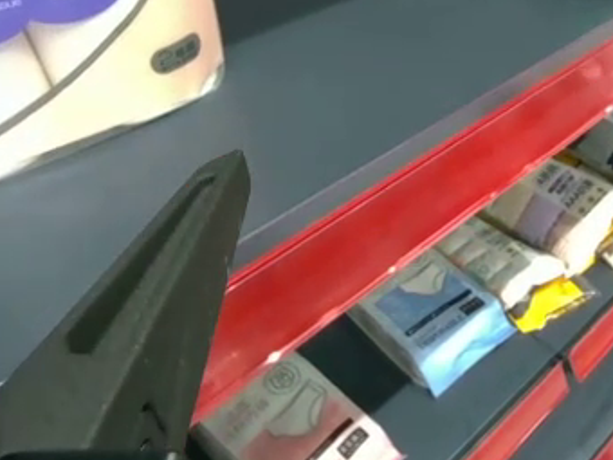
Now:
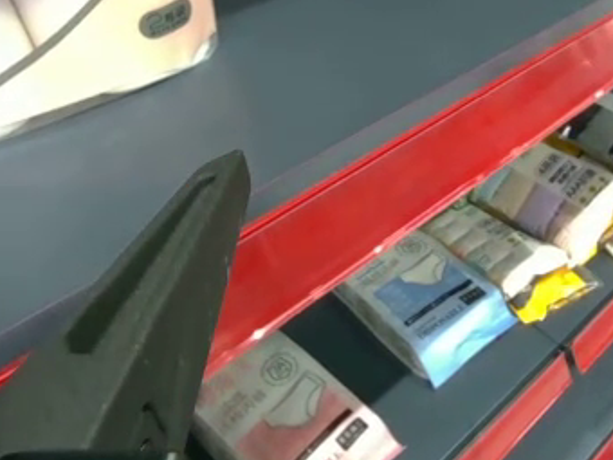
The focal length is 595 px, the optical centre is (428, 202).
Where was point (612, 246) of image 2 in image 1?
[609, 255]
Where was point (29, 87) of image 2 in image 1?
[46, 123]
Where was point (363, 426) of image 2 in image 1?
[364, 435]
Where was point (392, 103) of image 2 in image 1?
[393, 137]
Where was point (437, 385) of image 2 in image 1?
[437, 393]
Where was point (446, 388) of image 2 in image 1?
[446, 397]
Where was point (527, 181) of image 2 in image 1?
[526, 191]
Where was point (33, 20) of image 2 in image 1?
[50, 61]
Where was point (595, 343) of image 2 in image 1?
[593, 351]
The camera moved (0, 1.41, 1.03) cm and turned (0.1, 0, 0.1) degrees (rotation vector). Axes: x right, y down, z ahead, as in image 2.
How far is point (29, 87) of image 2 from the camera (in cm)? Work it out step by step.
Match in image 1: (46, 123)
Lens distortion: small
Without the rotation = (46, 123) rotated by (-0.1, 0, -0.1) degrees = (46, 125)
Shift in y = 125 - 87 = 38 px
Pixels from centre = 125 - 202 = -77 px
Depth = (focal length × move down - pixels from centre × move ahead) / shift = (595 × 1.41 - (-77) × 1.03) / 38 = (838.95 - (-79.31)) / 38 = 918.26 / 38 = 24.2 cm
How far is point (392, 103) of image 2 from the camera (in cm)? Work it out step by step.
Match in image 1: (393, 137)
Lens distortion: small
Without the rotation = (393, 137) rotated by (-0.1, 0, -0.1) degrees = (393, 138)
Shift in y = 138 - 103 = 35 px
Pixels from centre = 138 - 202 = -64 px
Depth = (focal length × move down - pixels from centre × move ahead) / shift = (595 × 1.41 - (-64) × 1.03) / 35 = (838.95 - (-65.92)) / 35 = 904.87 / 35 = 25.9 cm
